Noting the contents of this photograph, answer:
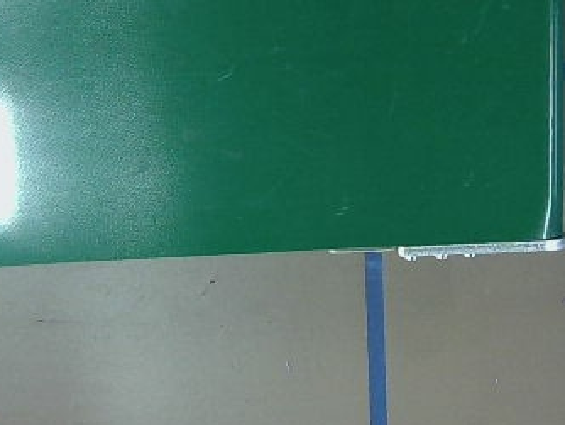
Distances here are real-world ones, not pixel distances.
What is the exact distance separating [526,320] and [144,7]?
0.892 ft

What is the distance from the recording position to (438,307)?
449mm

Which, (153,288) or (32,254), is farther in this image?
(153,288)

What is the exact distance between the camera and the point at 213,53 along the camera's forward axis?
0.357 meters

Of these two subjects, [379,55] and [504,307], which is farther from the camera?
[504,307]

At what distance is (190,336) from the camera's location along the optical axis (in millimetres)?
465

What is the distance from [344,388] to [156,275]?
0.128 m

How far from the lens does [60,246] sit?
381 millimetres

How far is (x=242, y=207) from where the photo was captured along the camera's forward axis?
1.216 ft

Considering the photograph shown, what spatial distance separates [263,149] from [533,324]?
0.200 m

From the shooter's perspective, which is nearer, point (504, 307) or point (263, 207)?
point (263, 207)

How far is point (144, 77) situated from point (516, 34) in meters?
0.170

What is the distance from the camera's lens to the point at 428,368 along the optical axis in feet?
1.504

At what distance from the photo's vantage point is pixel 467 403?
462 mm

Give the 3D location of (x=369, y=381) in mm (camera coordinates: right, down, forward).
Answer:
(52, 100, 463)

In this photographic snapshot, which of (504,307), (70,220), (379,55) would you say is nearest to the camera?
(379,55)

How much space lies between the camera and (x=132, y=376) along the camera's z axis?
0.474 m

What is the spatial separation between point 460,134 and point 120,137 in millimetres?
157

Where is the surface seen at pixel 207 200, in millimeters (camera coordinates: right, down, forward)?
(-35, -6, 372)

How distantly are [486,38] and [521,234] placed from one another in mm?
94

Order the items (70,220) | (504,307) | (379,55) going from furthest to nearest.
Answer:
(504,307), (70,220), (379,55)

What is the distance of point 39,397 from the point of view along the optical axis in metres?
0.481

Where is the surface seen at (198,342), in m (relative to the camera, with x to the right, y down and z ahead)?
(-0.048, 0.076, 0.465)
